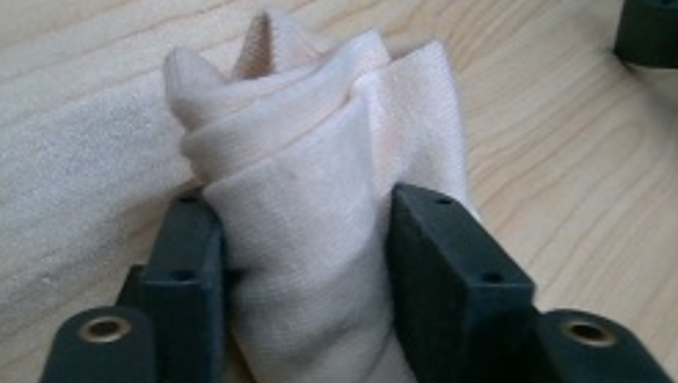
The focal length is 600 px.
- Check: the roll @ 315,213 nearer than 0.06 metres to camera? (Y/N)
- N
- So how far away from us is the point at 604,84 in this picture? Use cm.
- 20.8 centimetres
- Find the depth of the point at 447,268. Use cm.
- 7.8 centimetres
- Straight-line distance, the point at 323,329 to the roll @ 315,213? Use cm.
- 1.7 centimetres
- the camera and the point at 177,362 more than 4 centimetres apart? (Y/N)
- Y
